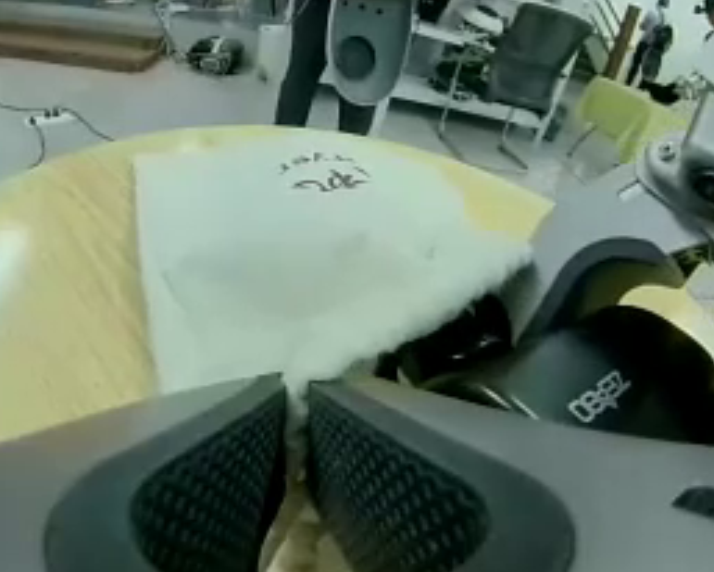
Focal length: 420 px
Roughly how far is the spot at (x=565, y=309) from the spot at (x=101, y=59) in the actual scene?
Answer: Approx. 3068 mm.
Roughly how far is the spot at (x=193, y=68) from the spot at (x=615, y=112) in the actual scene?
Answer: Approx. 3126 mm.
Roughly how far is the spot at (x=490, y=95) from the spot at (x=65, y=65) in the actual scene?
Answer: Approx. 2817 mm.
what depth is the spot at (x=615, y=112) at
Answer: Approx. 2706 mm.
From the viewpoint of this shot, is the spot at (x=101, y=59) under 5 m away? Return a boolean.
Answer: True
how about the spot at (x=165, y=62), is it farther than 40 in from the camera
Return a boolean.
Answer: True
